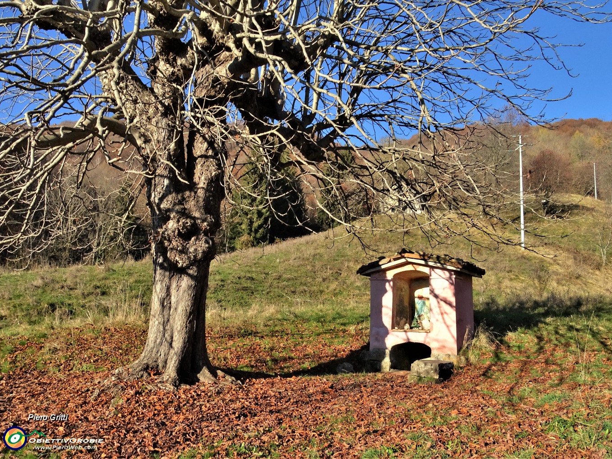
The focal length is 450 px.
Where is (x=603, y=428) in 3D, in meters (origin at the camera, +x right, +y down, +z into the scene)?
(2.98, 1.99, 4.53)

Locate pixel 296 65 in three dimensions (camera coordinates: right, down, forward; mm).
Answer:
(-153, -2530, 6993)

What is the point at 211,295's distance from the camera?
1735cm

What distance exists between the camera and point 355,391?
6851mm

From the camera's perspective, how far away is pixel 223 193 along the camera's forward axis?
22.3ft

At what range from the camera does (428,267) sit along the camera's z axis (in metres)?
9.58

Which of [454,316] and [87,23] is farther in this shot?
[454,316]

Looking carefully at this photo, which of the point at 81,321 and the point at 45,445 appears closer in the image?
the point at 45,445

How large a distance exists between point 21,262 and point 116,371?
18.0 metres

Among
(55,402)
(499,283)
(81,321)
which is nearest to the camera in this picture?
(55,402)

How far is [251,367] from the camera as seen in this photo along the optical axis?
27.8ft

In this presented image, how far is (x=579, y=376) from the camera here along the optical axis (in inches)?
292

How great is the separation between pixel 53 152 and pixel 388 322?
703 cm

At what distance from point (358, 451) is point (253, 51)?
4.69 metres

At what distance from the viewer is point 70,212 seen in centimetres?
751

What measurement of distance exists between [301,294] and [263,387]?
1217 centimetres

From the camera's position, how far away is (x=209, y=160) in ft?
21.6

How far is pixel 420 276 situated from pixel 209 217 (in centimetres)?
597

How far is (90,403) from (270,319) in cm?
796

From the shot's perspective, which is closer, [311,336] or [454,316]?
[454,316]

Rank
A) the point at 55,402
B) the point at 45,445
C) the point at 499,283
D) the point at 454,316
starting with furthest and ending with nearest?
the point at 499,283 > the point at 454,316 > the point at 55,402 > the point at 45,445

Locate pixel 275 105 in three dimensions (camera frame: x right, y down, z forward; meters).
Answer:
(-0.50, -2.01, 7.38)

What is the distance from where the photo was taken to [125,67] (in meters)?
6.45
